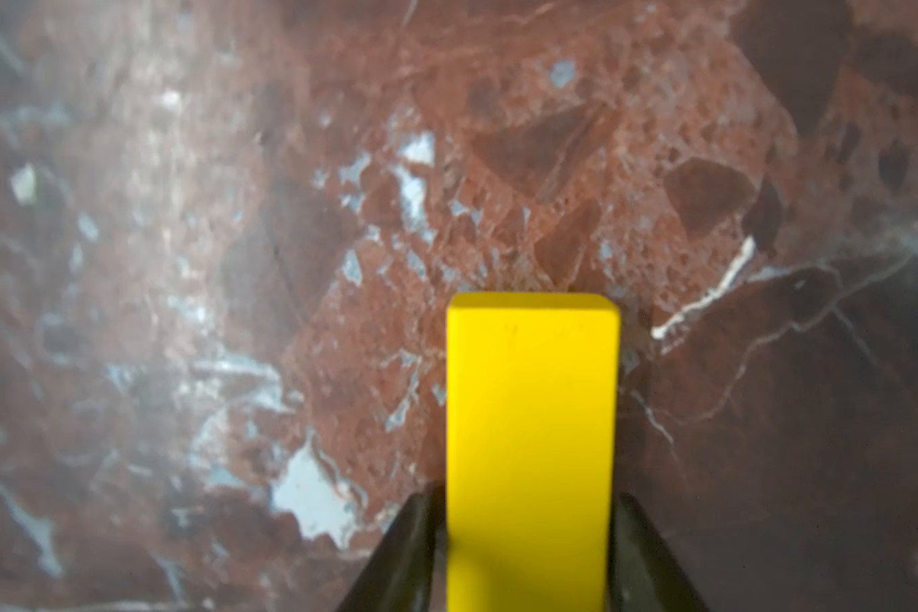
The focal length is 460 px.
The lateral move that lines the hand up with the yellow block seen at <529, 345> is 0.1cm to the right.
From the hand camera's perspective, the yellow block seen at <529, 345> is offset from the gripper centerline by 3.9cm up.
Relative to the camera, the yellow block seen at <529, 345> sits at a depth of 7.8cm.
